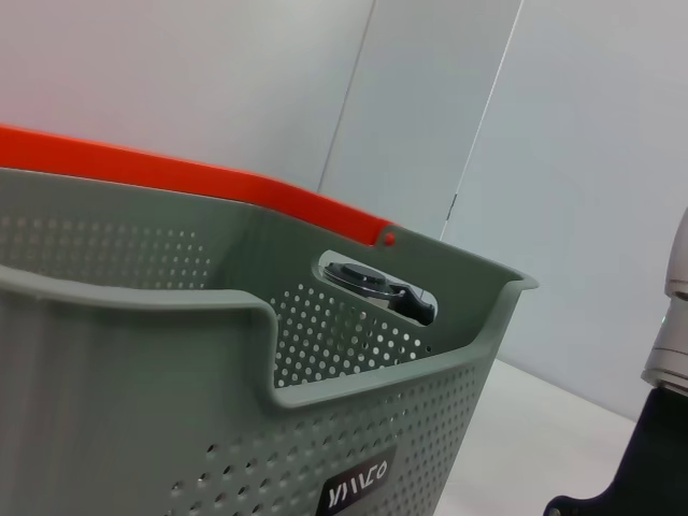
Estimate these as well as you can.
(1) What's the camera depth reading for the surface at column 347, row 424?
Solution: ~26.3 centimetres.
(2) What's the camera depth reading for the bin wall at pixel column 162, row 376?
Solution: ~17.7 centimetres.
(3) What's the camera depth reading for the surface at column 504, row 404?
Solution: ~78.2 centimetres.
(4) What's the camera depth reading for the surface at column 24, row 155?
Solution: ~38.4 centimetres.
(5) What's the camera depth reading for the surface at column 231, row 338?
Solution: ~19.1 centimetres.
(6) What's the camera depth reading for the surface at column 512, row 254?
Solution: ~97.8 centimetres.
